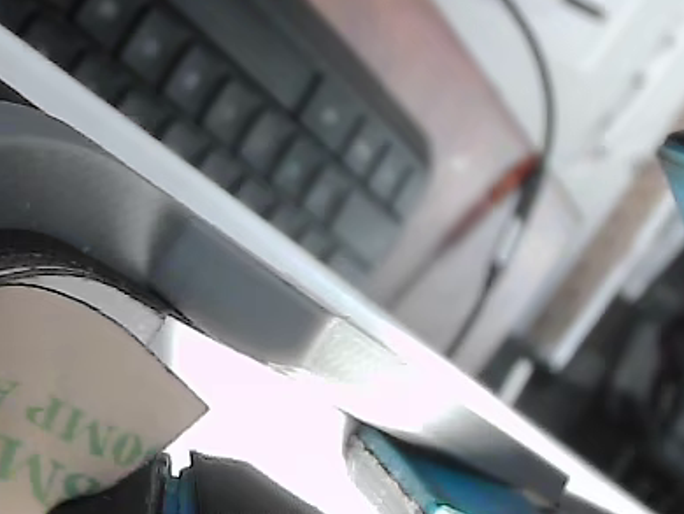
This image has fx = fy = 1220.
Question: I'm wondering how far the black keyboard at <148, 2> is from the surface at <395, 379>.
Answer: about 43.5 centimetres

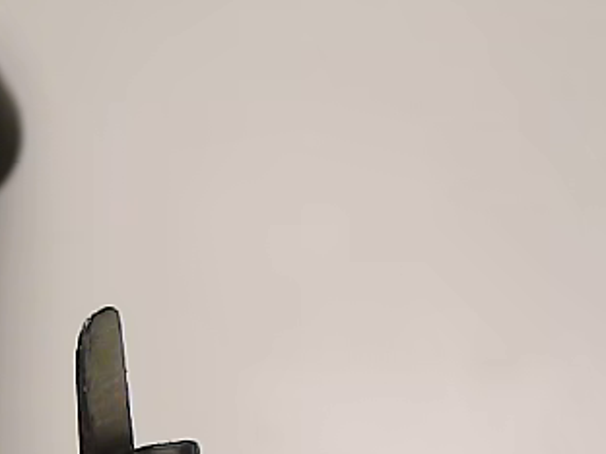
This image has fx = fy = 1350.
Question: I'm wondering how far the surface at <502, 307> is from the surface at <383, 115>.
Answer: about 5.6 centimetres

